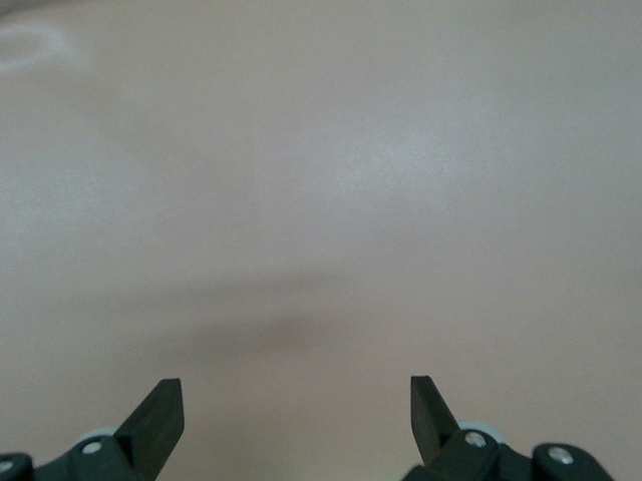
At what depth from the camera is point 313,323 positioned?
665 mm

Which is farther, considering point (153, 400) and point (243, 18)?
point (243, 18)

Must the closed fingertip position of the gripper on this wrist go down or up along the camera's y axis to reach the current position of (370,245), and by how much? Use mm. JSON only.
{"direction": "up", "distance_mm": 55}

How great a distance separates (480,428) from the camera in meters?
0.638

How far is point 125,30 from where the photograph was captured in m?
0.637

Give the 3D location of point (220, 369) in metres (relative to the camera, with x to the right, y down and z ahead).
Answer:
(-0.181, 0.223, 0.679)

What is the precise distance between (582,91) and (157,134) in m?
0.694

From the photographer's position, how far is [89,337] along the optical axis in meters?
0.683

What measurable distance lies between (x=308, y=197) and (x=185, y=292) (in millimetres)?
268

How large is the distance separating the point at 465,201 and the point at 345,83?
0.276m

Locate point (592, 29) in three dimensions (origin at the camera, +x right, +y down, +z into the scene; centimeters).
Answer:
(42.2, -33.4, 60.5)

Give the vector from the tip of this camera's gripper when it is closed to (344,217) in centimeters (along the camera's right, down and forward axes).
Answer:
(4.6, -10.0, 48.4)

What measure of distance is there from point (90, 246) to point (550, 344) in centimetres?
80.5

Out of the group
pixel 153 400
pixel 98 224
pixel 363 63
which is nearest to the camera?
pixel 153 400

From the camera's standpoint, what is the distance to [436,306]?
654 millimetres

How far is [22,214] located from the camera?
2.197 ft

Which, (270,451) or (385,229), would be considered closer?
(385,229)

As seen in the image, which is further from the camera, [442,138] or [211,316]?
[211,316]

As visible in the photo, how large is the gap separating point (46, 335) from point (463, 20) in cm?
88.9

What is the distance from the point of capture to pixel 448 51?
0.617 m

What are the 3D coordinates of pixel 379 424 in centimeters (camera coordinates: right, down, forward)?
(9.8, 31.9, 67.6)

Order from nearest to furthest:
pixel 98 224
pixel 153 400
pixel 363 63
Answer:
pixel 153 400
pixel 363 63
pixel 98 224

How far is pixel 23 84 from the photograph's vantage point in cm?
65.1

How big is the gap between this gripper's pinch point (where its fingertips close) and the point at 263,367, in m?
0.544

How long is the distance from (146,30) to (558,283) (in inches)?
31.51

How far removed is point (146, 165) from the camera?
25.74 inches

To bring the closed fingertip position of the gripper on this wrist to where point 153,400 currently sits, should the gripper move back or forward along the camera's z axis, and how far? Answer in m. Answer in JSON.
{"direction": "back", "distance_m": 0.021}
